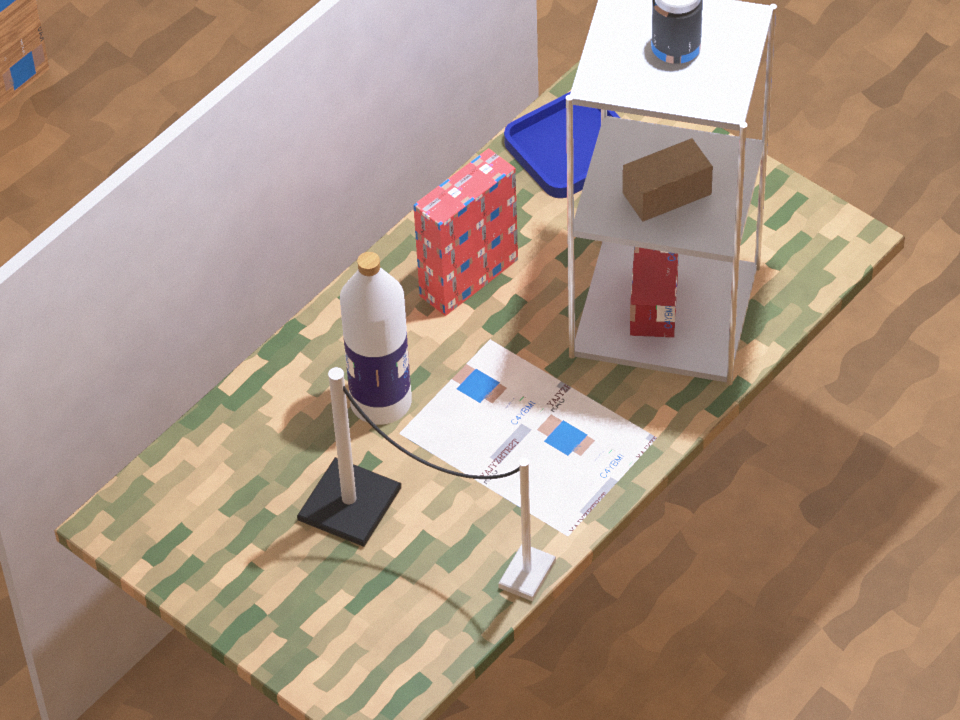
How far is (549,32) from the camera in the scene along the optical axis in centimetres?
590.5

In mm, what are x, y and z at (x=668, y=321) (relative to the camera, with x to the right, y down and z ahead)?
(269, -55, 4553)

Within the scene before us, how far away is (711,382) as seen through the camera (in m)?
4.546

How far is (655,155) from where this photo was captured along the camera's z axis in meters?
4.362

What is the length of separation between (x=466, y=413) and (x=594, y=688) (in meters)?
0.697

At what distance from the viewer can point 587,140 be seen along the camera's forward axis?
190.29 inches

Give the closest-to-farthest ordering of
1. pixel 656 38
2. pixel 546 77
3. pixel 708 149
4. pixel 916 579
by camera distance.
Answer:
pixel 656 38 < pixel 708 149 < pixel 916 579 < pixel 546 77

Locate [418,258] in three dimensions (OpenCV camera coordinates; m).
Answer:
(-0.088, -0.146, 4.587)

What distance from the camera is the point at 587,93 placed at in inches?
163.62

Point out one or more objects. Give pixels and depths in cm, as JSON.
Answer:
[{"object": "bottle", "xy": [376, 342], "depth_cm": 437.0}]

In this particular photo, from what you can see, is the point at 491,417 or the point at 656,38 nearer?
the point at 656,38

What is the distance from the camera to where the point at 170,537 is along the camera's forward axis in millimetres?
4408

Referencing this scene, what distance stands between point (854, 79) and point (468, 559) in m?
1.782

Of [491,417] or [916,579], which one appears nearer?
[491,417]

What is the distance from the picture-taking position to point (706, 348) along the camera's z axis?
4568 millimetres

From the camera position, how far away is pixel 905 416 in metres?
5.337

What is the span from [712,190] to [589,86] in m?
0.320

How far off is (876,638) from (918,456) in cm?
36.9
